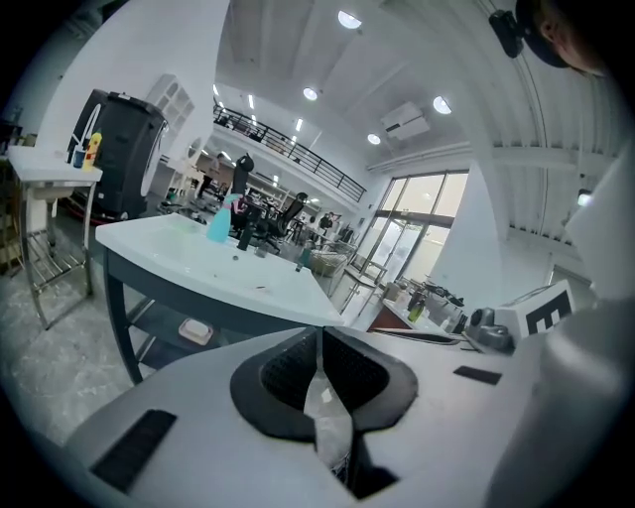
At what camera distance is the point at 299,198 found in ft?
7.359

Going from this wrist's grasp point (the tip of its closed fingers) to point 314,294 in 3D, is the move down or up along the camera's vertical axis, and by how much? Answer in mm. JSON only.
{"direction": "down", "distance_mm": 92}

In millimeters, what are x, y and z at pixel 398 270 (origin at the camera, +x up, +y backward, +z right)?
(-511, -4201, 2434)

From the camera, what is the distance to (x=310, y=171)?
5.603 m

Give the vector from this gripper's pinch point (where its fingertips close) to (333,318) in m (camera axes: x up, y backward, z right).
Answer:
(-0.133, -0.294, 0.038)

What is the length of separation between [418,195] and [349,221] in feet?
10.630

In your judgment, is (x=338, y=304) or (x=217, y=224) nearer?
(x=217, y=224)

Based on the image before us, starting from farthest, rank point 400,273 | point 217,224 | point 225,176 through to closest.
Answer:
point 225,176, point 400,273, point 217,224

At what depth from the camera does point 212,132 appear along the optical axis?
4.053m

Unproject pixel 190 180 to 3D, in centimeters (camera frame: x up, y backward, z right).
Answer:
(183.0, -284.5, -315.1)

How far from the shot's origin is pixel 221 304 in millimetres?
287

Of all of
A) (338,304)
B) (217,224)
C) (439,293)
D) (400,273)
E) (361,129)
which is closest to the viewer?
(217,224)

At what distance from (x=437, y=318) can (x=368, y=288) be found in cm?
188.9

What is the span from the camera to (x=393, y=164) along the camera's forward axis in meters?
5.077

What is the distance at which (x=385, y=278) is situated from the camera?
4.513m

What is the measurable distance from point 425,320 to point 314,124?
739.1cm

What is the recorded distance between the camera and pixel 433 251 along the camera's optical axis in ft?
11.244

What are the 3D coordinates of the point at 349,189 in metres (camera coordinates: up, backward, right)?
(2.985, -6.525, 1.473)

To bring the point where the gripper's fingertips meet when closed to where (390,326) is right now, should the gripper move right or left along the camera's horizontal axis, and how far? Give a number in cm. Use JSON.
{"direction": "right", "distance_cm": 48.4}

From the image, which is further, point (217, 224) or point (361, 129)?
point (361, 129)

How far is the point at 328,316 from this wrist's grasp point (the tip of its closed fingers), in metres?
0.325

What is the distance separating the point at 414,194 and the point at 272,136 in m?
5.967

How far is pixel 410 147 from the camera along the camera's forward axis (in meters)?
4.355

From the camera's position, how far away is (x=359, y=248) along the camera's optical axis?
6.063 metres

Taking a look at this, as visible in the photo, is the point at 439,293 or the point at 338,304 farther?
the point at 439,293

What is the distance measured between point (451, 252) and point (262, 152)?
6783mm

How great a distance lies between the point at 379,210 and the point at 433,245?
288.1 centimetres
